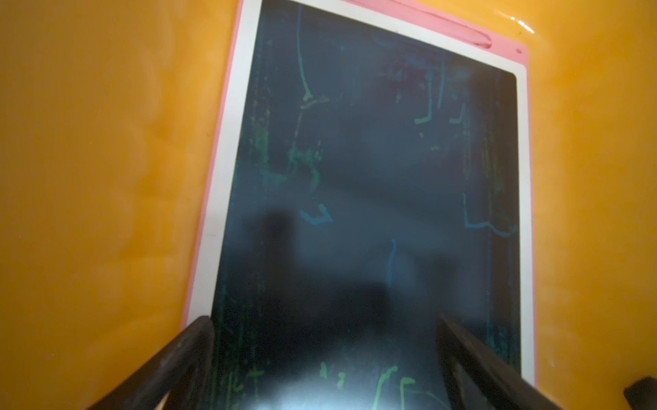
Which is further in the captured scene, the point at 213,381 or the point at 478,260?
the point at 478,260

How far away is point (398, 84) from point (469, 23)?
6.9 cm

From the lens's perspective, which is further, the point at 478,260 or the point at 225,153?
the point at 478,260

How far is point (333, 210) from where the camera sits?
0.12 metres

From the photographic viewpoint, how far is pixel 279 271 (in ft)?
0.35

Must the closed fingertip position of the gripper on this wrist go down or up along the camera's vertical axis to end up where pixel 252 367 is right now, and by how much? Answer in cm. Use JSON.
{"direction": "down", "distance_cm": 1.8}

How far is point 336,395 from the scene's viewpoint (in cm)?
10.7

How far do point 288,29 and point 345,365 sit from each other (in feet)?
0.52

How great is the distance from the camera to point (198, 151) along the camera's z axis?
0.345 feet

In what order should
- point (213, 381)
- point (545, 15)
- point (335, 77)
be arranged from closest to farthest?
1. point (213, 381)
2. point (335, 77)
3. point (545, 15)

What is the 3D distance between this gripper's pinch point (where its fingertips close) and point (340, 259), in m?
0.03

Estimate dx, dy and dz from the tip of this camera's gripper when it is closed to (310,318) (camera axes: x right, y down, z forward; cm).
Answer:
(-0.7, 0.2, 1.3)

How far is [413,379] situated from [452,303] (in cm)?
4.1

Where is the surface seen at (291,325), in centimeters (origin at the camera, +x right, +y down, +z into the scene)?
(-1.6, 5.4, 10.6)

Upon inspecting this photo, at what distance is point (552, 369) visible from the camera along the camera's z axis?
13.7cm

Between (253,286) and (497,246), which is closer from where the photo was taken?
(253,286)

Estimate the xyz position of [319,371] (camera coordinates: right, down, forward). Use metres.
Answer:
(-0.003, 0.075, 0.107)

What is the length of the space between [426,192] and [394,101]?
0.165ft

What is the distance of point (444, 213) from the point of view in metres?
0.13

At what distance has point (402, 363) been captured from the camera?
116mm

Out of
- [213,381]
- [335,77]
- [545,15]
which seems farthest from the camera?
[545,15]

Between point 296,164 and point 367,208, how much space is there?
0.04 metres

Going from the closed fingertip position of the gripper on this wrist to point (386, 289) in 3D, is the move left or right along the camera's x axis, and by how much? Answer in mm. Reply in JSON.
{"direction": "right", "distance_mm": 31}

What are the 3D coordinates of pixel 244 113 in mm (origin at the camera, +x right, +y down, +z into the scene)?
(-39, -39, 111)

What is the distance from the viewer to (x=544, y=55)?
0.16 metres

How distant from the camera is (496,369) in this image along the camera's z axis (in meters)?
0.07

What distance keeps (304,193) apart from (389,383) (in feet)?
0.32
